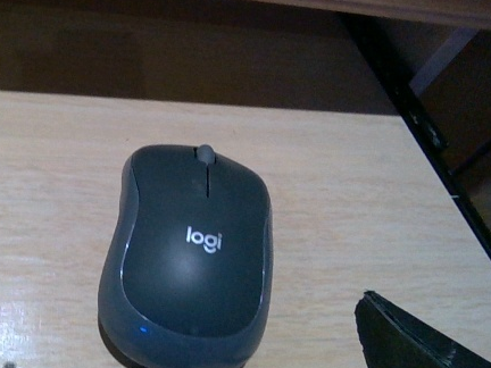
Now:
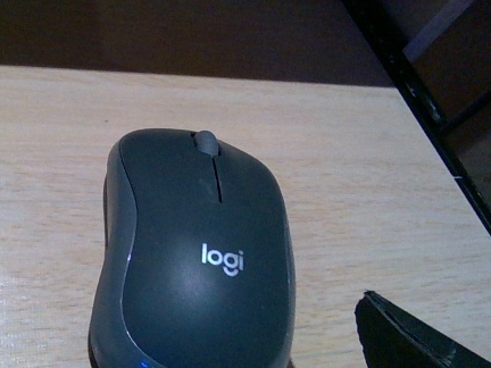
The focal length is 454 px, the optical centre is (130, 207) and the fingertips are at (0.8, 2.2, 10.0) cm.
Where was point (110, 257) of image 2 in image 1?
[116, 240]
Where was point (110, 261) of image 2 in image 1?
[116, 243]
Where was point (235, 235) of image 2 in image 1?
[217, 222]
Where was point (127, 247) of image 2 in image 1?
[129, 230]
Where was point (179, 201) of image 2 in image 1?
[172, 196]
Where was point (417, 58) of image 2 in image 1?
[423, 91]
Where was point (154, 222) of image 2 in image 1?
[151, 211]
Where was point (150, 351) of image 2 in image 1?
[142, 311]
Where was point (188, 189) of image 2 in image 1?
[181, 187]
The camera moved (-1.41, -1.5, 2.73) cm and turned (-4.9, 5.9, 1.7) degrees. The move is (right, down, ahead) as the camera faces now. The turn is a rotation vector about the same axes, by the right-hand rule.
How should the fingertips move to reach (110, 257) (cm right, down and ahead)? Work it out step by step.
Match in image 1: (116, 240)
Lens distortion: small
Corrected for the turn = (116, 240) rotated by (4.9, -5.9, -1.7) degrees = (69, 202)
Disparity in y = 202 − 257 = -55 px
Pixels from centre = 202 − 207 = -5 px
Depth = (focal length × move down − pixels from centre × move ahead) ÷ disparity = (454 × (-1.5) − (-5) × 2.73) ÷ (-55) = (-681 − (-13.65)) ÷ (-55) = -667.35 ÷ (-55) = 12.1 cm
Right of the camera = (x − centre x) × depth ÷ focal length = (110 − 130) × 12.1 ÷ 454 = -0.5 cm
Down from the camera = (y − centre y) × depth ÷ focal length = (257 − 207) × 12.1 ÷ 454 = 1.3 cm
Offset = (right, down, depth) − fingertips = (-0.5, 1.3, 12.1) − (0.8, 2.2, 10.0) = (-1.3, -0.9, 2.1) cm
Between the fingers? no
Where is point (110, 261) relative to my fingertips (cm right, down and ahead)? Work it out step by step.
Match in image 1: (116, 243)
Lens distortion: small
Corrected for the turn = (116, 243) rotated by (4.9, -5.9, -1.7) degrees = (69, 205)
Disparity in y = 205 − 261 = -56 px
Pixels from centre = 205 − 207 = -2 px
Depth = (focal length × move down − pixels from centre × move ahead) ÷ disparity = (454 × (-1.5) − (-2) × 2.73) ÷ (-56) = (-681 − (-5.46)) ÷ (-56) = -675.54 ÷ (-56) = 12.1 cm
Right of the camera = (x − centre x) × depth ÷ focal length = (110 − 130) × 12.1 ÷ 454 = -0.5 cm
Down from the camera = (y − centre y) × depth ÷ focal length = (261 − 207) × 12.1 ÷ 454 = 1.4 cm
Offset = (right, down, depth) − fingertips = (-0.5, 1.4, 12.1) − (0.8, 2.2, 10.0) = (-1.3, -0.8, 2.1) cm
Between the fingers? no
